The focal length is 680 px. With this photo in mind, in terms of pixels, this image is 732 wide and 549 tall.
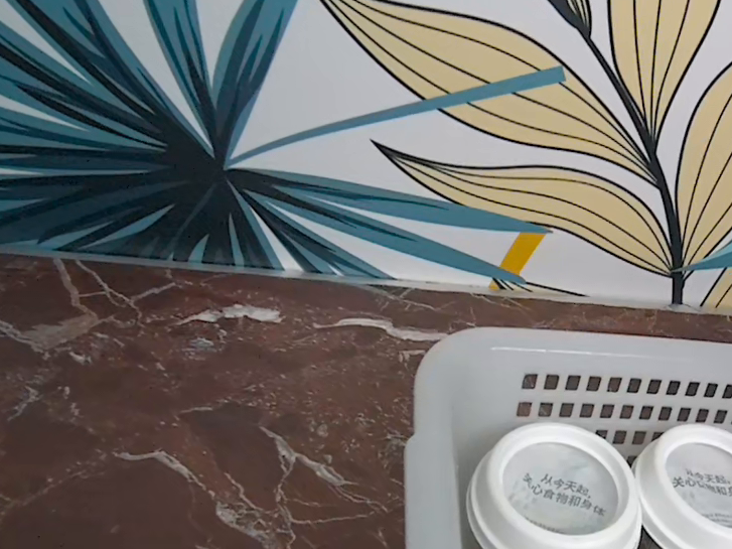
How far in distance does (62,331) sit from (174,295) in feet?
0.197

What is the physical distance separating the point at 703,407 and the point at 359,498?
18.1cm

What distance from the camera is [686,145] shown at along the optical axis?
1.543 ft

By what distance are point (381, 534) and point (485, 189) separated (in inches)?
9.74

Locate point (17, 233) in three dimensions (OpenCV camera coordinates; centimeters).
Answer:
(-20.4, -1.8, 51.2)

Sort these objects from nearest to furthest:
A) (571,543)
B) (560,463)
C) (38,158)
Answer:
(571,543) < (560,463) < (38,158)

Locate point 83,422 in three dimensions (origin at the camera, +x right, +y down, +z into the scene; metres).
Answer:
(-0.133, 0.072, 0.383)

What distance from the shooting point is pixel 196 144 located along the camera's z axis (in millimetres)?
479

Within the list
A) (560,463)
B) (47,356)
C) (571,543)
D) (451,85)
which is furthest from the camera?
(451,85)

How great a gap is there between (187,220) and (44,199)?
0.077 metres

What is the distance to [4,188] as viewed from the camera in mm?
496

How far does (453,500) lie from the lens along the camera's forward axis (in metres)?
0.226

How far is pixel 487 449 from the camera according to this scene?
29.4 cm

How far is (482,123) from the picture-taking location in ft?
1.530

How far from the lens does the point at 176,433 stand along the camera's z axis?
14.99 inches

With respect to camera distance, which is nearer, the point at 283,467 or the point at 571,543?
the point at 571,543

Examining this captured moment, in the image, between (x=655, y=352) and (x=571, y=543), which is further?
(x=655, y=352)

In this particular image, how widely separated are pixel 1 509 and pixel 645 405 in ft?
0.953

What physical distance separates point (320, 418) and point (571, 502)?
0.555 feet

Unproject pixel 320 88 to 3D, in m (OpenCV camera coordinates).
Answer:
(-0.020, -0.102, 0.457)

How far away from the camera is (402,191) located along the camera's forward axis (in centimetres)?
49.2

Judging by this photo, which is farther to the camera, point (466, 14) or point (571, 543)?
point (466, 14)

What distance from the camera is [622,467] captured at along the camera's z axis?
25.8 centimetres
